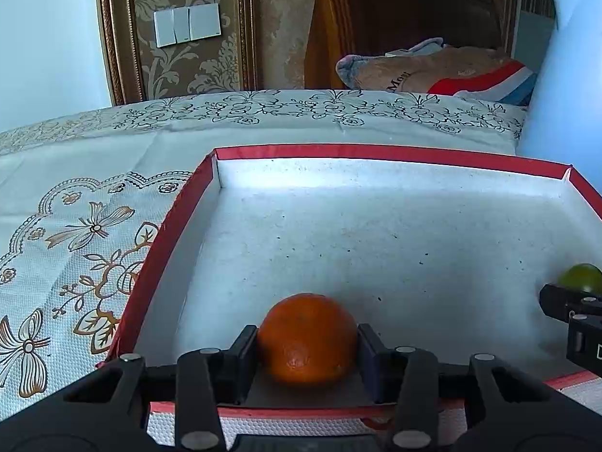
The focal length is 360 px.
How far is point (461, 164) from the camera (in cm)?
26.7
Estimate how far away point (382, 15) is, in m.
1.070
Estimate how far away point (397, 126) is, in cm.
39.2
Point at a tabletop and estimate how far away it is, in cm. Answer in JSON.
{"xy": [45, 226], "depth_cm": 24.9}
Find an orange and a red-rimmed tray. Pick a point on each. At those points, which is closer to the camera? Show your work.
Orange: at (308, 337), depth ≈ 13.0 cm
Red-rimmed tray: at (388, 152), depth ≈ 26.7 cm
Comparison: 13.0 < 26.7
Closer: orange
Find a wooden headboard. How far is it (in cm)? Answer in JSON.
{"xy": [397, 23], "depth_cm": 113.7}
